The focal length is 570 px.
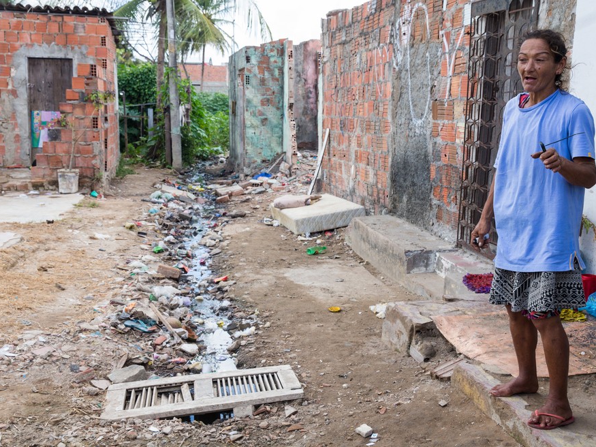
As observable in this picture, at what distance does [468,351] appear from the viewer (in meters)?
3.17

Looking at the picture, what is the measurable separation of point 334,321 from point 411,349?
3.89 ft

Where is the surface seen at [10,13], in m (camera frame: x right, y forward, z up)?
(-5.08, 10.24, 3.70)

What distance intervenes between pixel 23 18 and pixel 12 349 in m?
8.37

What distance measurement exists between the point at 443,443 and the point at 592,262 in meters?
1.79

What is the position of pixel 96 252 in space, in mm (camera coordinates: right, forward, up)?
(-2260, 6483, -325)

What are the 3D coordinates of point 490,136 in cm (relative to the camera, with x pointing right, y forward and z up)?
(172, 509, 77)

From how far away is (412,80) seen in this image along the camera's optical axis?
6.39 metres

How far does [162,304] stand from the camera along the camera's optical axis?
5326 mm

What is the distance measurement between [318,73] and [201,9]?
6461 millimetres

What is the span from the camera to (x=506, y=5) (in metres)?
4.63

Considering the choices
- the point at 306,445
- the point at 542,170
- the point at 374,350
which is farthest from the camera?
the point at 374,350

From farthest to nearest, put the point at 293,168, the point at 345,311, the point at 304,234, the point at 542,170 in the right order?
the point at 293,168
the point at 304,234
the point at 345,311
the point at 542,170

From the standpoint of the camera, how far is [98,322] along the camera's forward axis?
4504mm

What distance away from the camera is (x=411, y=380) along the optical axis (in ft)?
11.4

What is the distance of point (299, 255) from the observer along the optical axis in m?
7.19

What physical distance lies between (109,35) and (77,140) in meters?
2.35

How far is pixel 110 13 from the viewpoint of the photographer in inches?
404

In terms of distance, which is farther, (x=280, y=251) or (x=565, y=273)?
(x=280, y=251)

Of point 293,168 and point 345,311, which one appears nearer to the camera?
point 345,311

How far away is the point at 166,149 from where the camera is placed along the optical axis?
14474mm

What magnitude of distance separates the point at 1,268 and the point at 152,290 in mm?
1368

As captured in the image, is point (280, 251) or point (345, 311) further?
point (280, 251)
